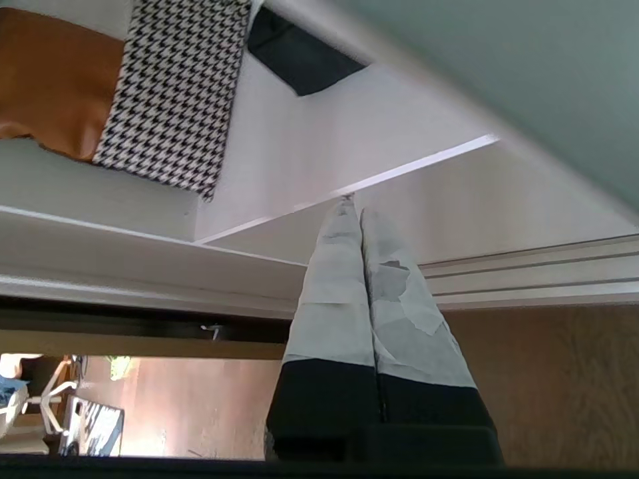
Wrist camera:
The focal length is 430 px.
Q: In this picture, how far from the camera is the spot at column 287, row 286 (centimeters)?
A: It's about 102.5 cm away.
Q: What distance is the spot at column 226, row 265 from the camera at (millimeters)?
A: About 926 mm.
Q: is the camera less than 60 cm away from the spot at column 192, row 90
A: Nope
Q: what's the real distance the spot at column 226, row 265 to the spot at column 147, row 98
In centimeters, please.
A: Straight line: 37.5 cm.
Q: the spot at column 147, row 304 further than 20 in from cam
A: Yep
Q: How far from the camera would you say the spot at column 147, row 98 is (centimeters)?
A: Approximately 69.7 cm.
